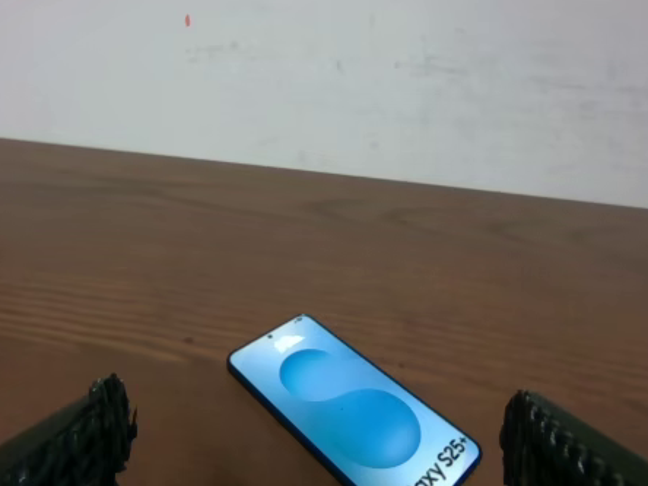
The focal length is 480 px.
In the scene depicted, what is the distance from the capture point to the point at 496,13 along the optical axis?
51.6 centimetres

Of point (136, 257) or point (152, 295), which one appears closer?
point (152, 295)

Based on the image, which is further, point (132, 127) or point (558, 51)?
point (132, 127)

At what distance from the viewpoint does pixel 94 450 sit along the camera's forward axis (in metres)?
0.085

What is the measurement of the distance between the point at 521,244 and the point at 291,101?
0.312 metres

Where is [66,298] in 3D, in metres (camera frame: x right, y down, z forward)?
(-0.200, 0.043, 0.363)

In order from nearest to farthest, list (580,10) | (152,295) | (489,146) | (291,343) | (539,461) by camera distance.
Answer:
(539,461) < (291,343) < (152,295) < (580,10) < (489,146)

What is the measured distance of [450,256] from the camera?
0.471m

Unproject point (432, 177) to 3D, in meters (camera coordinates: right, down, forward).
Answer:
(0.140, -0.085, 0.615)

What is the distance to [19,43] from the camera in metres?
0.561

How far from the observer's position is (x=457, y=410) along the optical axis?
30.5 centimetres

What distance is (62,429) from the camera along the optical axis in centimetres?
7.5

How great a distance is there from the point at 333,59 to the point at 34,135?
15.97 inches

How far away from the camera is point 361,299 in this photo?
0.397m

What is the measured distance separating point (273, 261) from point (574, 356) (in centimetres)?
25.7

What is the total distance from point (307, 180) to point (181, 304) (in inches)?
10.88

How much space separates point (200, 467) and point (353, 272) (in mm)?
221

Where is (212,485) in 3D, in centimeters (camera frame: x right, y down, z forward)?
(-5.9, 12.8, 24.7)

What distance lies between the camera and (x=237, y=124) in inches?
23.45

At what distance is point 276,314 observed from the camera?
1.212 feet

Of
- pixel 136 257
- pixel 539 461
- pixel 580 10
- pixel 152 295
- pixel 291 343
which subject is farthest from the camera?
pixel 580 10

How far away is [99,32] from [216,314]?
39.7cm

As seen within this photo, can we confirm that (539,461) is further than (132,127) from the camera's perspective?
No
